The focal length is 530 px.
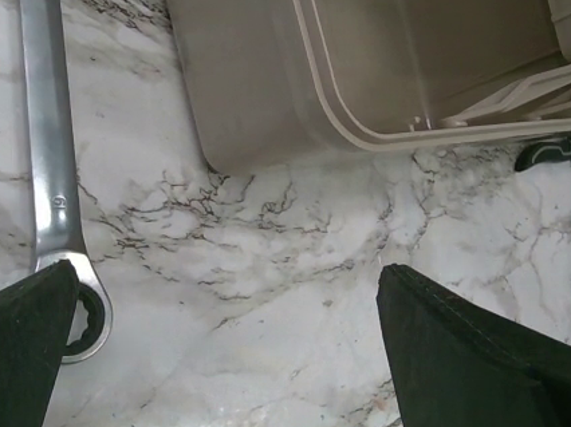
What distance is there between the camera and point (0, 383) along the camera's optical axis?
0.326ft

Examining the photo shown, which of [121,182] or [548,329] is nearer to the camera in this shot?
[121,182]

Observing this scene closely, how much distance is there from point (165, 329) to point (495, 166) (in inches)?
11.81

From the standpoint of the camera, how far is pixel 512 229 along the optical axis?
420mm

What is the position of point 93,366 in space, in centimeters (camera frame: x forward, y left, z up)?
(21.2, 8.0, -6.3)

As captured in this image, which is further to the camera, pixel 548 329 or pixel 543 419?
pixel 548 329

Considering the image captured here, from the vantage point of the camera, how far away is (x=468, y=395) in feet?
0.30

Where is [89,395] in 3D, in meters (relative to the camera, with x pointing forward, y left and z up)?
(0.209, 0.080, -0.075)

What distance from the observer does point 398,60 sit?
361 mm

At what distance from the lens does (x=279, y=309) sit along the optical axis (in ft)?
0.90

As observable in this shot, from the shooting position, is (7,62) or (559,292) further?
(559,292)

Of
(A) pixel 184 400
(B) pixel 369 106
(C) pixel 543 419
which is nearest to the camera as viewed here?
(C) pixel 543 419

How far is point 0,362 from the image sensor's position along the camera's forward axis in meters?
0.10

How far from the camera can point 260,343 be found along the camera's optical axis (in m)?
0.26

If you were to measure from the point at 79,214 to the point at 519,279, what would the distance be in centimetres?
33.4

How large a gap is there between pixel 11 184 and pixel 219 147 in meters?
0.09

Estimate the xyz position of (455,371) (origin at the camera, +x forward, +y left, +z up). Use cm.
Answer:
(9.6, -3.0, -2.9)

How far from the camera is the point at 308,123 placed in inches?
7.08

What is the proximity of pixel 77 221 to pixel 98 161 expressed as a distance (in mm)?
31

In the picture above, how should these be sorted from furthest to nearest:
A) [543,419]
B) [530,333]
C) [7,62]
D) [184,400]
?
[184,400], [7,62], [530,333], [543,419]

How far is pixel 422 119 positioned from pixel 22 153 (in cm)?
25.9

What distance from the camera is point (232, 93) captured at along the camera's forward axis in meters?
0.22

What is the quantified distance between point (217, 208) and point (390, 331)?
143 millimetres
